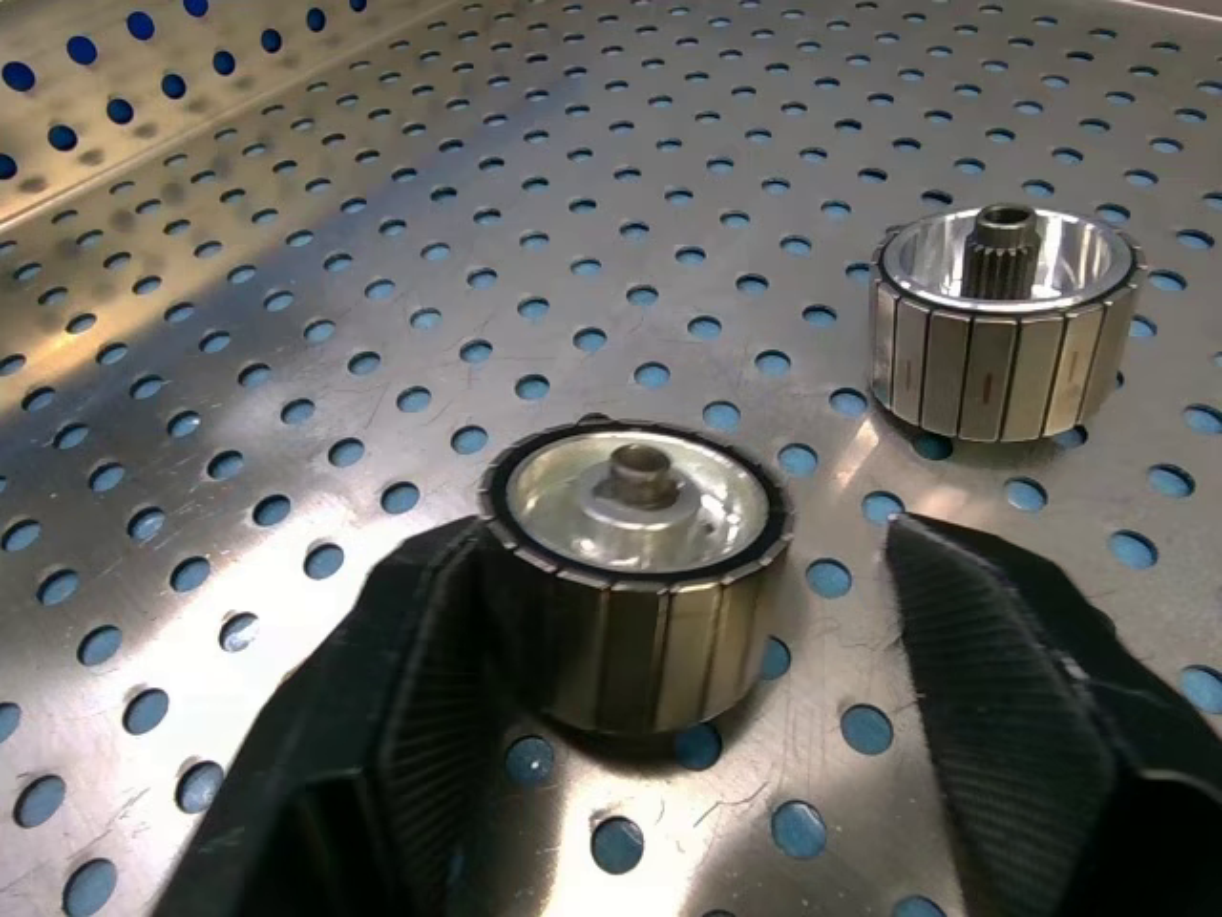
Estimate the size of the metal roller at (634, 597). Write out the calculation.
Actual span: about 4.1 cm
Edge pixels: (634, 423), (634, 732)
Apparent span = 732 - 423 = 309 px
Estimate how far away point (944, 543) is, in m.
0.09
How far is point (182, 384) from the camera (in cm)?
14.2
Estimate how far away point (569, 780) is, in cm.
9.0
